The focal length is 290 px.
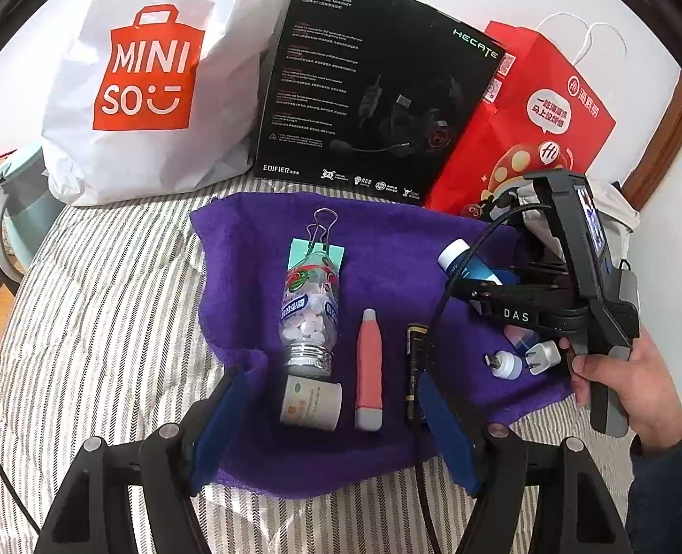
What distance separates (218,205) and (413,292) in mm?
181

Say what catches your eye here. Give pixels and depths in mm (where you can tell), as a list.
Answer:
- white Miniso bag (149,85): 137 mm
- red paper bag (540,126): 237 mm
- black headset box (376,89): 232 mm
- small white jar (312,404): 141 mm
- black-gold tube (414,370)
- mint binder clip (319,248)

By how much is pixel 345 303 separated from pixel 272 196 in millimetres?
107

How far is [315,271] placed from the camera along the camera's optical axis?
184 millimetres

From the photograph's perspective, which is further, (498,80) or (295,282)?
(498,80)

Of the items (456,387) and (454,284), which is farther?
(454,284)

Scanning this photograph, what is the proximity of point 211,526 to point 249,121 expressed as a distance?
1.070 ft

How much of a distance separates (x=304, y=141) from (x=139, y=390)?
0.869 ft

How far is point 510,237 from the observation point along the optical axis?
314 millimetres

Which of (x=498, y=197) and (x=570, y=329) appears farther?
(x=498, y=197)

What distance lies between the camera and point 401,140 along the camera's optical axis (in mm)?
279

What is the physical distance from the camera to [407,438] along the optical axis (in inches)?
6.50

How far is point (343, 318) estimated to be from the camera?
21.2 cm

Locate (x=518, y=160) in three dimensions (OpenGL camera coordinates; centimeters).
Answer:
(21.0, 14.2, -27.4)

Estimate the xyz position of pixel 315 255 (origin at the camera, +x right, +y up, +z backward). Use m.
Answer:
(-0.017, 0.015, -0.195)

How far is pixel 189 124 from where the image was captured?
180 mm

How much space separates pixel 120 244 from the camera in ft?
0.659

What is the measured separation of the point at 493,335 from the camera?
24.6 centimetres
